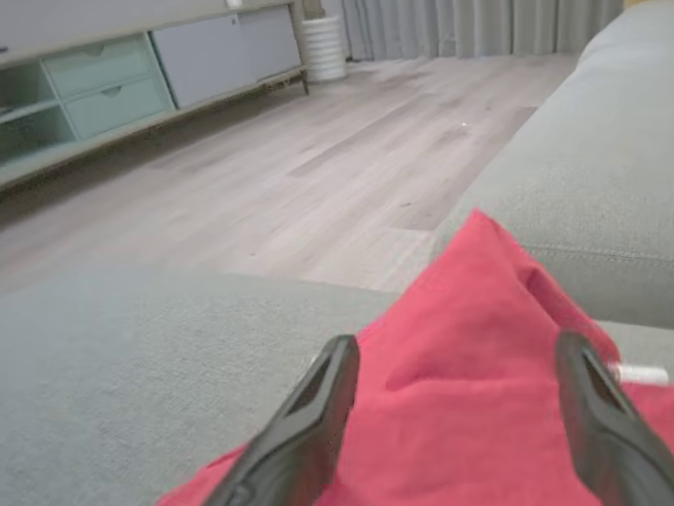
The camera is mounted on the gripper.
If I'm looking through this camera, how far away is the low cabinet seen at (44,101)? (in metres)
Around 2.04 m.

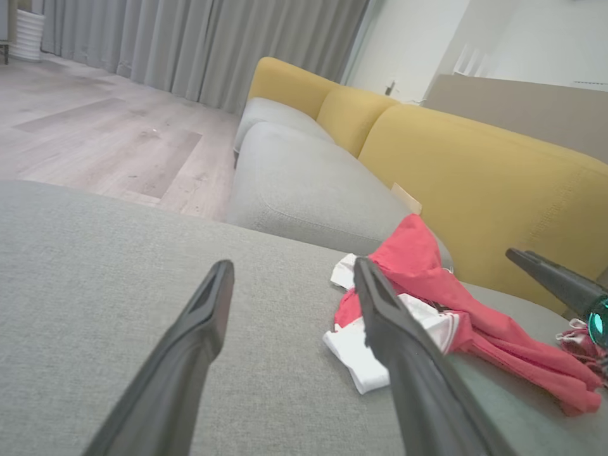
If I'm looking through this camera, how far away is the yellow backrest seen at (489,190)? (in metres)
Around 0.84 m.

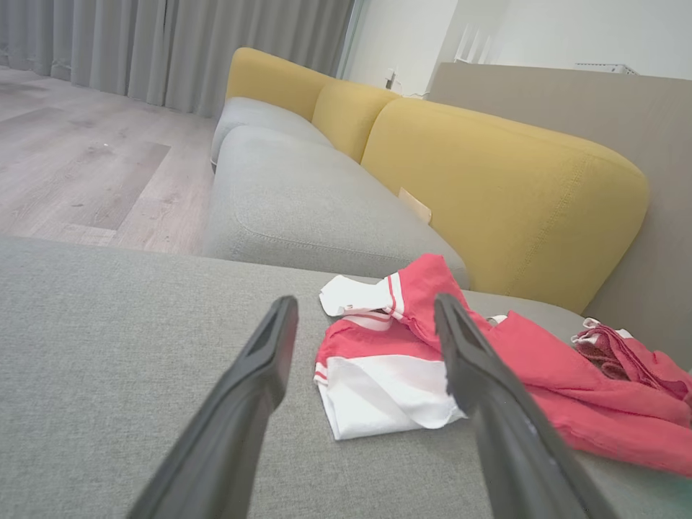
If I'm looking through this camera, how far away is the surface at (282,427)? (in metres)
Around 0.23 m.

